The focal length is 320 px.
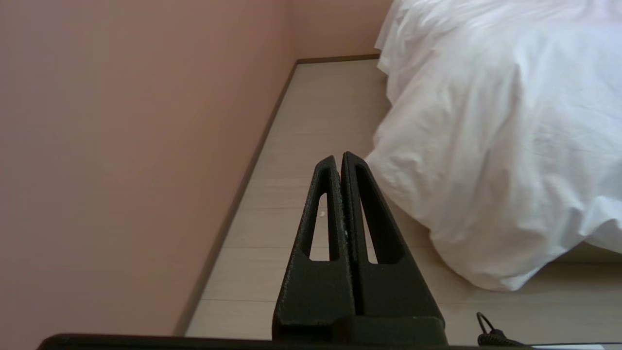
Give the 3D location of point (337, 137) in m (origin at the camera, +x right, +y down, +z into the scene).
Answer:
(0.129, -0.211, 1.617)

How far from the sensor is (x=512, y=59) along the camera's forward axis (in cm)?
59.5

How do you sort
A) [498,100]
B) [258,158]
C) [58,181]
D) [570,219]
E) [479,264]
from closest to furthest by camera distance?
1. [58,181]
2. [570,219]
3. [498,100]
4. [479,264]
5. [258,158]

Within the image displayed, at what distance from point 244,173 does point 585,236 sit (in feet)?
3.595

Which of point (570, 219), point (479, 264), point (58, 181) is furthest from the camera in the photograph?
point (479, 264)

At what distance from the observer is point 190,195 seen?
88.3 centimetres

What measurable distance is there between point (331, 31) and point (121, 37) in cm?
230.2

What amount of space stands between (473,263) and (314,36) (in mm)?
2423

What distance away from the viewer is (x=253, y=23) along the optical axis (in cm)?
151.6

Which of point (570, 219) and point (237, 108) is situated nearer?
point (570, 219)

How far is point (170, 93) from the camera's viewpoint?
0.796 meters

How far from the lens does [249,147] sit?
1413 millimetres

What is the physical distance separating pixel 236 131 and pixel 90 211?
769mm

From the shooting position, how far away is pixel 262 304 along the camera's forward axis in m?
0.867

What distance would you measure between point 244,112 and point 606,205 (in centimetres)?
119.6

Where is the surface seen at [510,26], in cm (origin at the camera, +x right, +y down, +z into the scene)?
(42.2, -32.5, 66.8)

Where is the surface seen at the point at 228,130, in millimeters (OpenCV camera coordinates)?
(-309, -182, 1173)

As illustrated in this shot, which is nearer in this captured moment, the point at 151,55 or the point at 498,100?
the point at 498,100

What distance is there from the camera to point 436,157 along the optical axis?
68.9 centimetres

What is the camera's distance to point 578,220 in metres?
0.537

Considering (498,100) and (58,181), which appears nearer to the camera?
(58,181)

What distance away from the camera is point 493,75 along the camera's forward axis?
1.985 feet

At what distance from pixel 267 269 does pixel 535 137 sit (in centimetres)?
75.4
